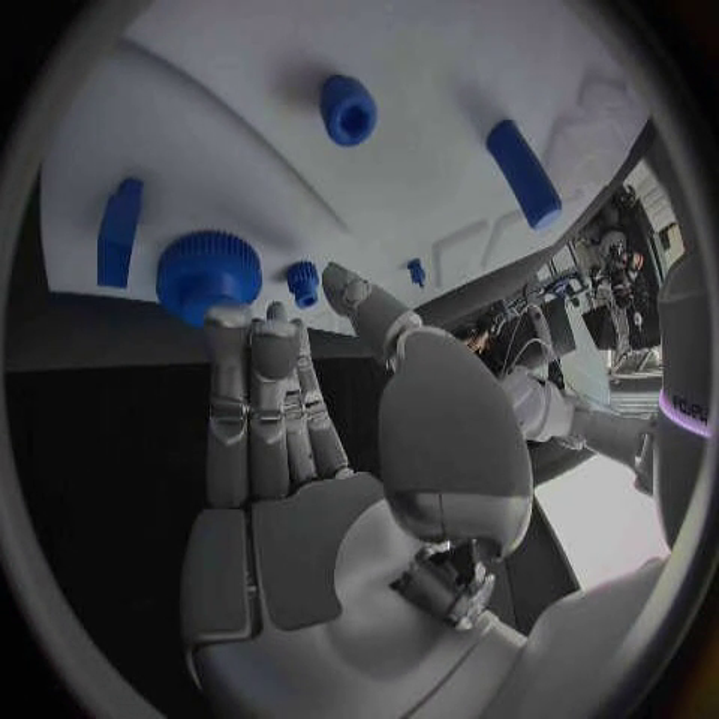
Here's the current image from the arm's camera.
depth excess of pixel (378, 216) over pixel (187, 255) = 2.9cm
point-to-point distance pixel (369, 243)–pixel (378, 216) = 3.5cm
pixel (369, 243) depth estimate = 13.2cm
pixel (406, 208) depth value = 9.9cm
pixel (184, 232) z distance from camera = 6.7cm
